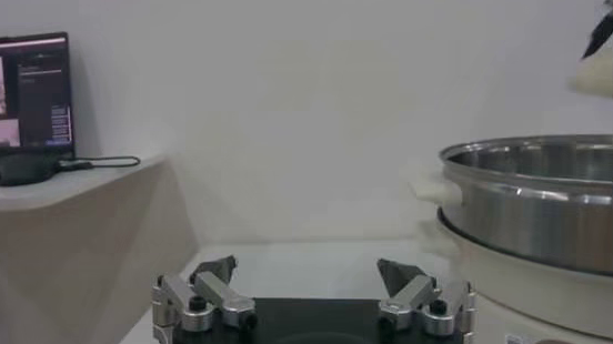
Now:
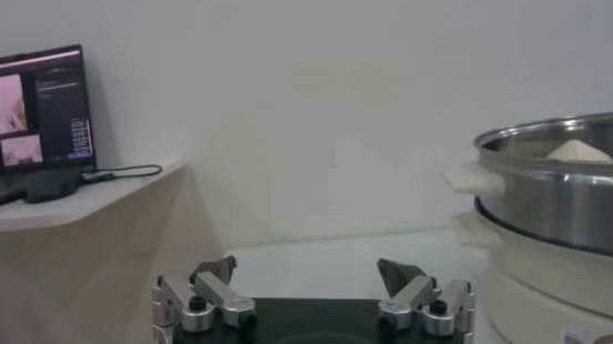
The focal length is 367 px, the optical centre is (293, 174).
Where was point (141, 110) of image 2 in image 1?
[124, 101]
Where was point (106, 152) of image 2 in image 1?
[85, 141]
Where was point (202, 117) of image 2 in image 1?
[185, 112]
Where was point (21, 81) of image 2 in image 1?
[3, 64]
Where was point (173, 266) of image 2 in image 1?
[148, 260]
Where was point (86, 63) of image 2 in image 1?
[71, 52]
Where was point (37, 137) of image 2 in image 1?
[15, 121]
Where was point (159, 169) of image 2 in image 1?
[137, 161]
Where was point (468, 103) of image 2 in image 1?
[443, 116]
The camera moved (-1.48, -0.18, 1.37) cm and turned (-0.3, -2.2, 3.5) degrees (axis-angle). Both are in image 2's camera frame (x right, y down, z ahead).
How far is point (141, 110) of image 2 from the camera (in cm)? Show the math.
Same point in image 1: (124, 101)
Lens distortion: small
Without the rotation = (124, 101) rotated by (0.3, 2.2, -3.5) degrees = (137, 110)
Shift in x = 137 - 141 = -4 px, too small to triangulate
Depth ≈ 77.3 cm
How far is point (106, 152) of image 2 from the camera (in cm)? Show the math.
Same point in image 1: (85, 141)
Lens distortion: small
Without the rotation = (85, 141) rotated by (0.3, 2.2, -3.5) degrees = (102, 152)
Shift in x = 102 - 106 = -4 px, too small to triangulate
Depth ≈ 80.5 cm
